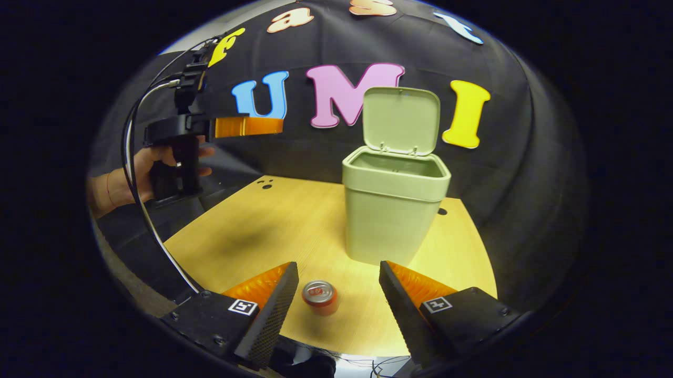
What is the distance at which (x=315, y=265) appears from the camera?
38.9 centimetres

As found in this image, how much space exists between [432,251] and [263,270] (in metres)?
0.461

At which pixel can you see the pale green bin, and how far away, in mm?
(391, 209), 282 mm

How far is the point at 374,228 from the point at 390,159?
0.741ft

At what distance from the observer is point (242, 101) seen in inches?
21.88

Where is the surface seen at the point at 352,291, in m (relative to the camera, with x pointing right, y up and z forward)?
(0.036, -0.238, 0.313)

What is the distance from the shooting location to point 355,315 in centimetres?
25.5

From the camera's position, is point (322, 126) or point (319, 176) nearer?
point (322, 126)

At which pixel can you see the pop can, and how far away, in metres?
(319, 296), 0.210 metres

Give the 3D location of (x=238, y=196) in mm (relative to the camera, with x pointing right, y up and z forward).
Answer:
(-485, -6, 742)

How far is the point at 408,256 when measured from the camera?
12.94 inches

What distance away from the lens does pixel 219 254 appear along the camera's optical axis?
39.4 cm

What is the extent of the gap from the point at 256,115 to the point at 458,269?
3.139ft

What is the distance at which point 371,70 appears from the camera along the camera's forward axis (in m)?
0.400

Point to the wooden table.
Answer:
[253,236]

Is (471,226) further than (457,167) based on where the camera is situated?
No

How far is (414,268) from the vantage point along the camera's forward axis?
35.3cm

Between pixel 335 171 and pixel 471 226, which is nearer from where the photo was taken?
pixel 471 226

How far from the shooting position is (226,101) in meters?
0.556

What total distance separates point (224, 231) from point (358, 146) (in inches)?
24.37
